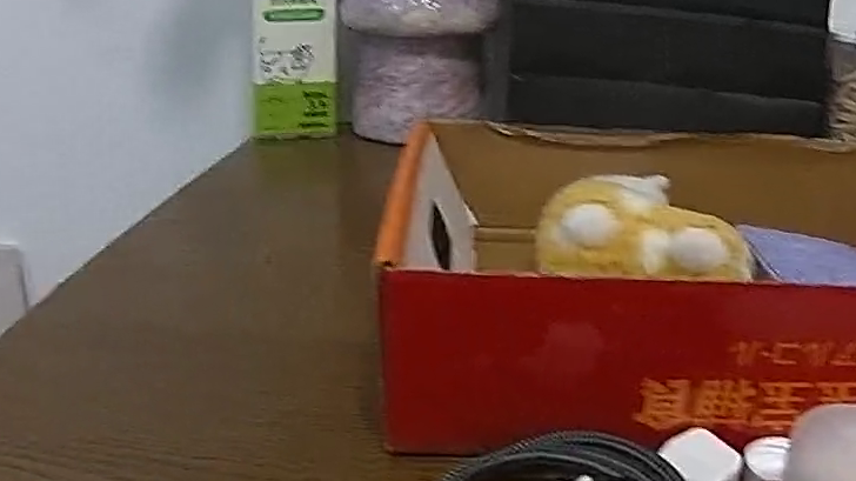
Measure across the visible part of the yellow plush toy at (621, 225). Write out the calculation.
Physical size ≈ 9.1 cm
Edge pixels: (539, 222), (736, 230)
Size in pixels = sqrt((736 - 539)^2 + (230 - 222)^2) = 197 px
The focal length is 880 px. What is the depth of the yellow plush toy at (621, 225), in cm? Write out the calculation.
Depth = focal length * physical size / size in pixels = 880 * 9.1 / 197 = 40.6 cm
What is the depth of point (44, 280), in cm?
90.0
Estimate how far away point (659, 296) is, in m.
0.283
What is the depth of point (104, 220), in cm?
86.8
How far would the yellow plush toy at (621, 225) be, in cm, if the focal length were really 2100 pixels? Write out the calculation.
Depth = focal length * physical size / size in pixels = 2100 * 9.1 / 197 = 97.0 cm
